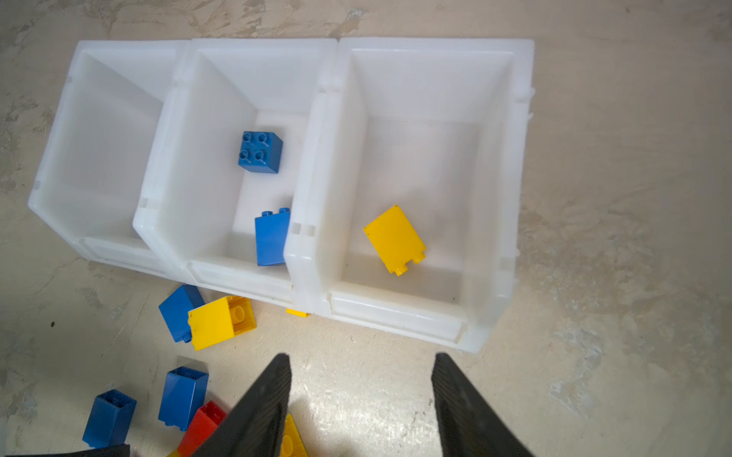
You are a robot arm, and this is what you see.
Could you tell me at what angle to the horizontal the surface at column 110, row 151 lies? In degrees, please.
87
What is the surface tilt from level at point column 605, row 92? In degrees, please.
0
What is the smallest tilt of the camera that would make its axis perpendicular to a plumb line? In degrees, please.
77
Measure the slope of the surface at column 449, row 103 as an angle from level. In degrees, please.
89
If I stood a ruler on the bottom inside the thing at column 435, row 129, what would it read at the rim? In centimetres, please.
7.7
